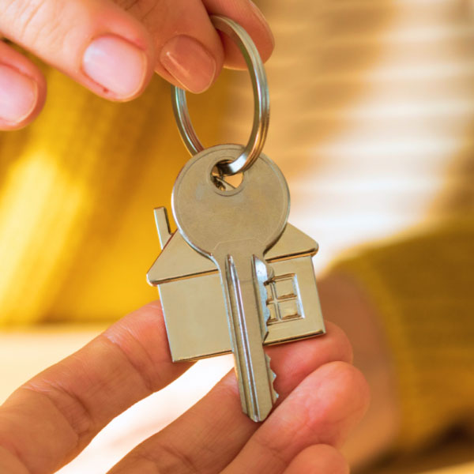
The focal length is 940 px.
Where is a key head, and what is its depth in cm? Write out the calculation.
Position in the image: (230, 206)
Opposite edges: (171, 200), (288, 206)
Size in pixels = √((288 - 171)² + (206 - 200)²) = 117 px
Physical size ≈ 2.3 cm
Depth = focal length · physical size / size in pixels = 940 · 2.3 / 117 = 18.5 cm
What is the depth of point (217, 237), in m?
0.18
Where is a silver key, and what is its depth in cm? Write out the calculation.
Position in the image: (236, 254)
Opposite edges: (220, 145), (262, 418)
Size in pixels = √((262 - 220)² + (418 - 145)²) = 276 px
Physical size ≈ 5.4 cm
Depth = focal length · physical size / size in pixels = 940 · 5.4 / 276 = 18.4 cm
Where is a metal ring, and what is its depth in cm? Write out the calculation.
Position in the image: (258, 103)
Opposite edges: (222, 172), (242, 28)
Size in pixels = √((242 - 222)² + (172 - 28)²) = 145 px
Physical size ≈ 2.8 cm
Depth = focal length · physical size / size in pixels = 940 · 2.8 / 145 = 18.2 cm
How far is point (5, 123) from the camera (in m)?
0.17
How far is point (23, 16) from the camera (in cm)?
16.9
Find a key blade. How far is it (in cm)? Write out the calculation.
Position in the image: (248, 341)
Opposite edges: (234, 257), (261, 420)
Size in pixels = √((261 - 234)² + (420 - 257)²) = 165 px
Physical size ≈ 3.1 cm
Depth = focal length · physical size / size in pixels = 940 · 3.1 / 165 = 17.7 cm
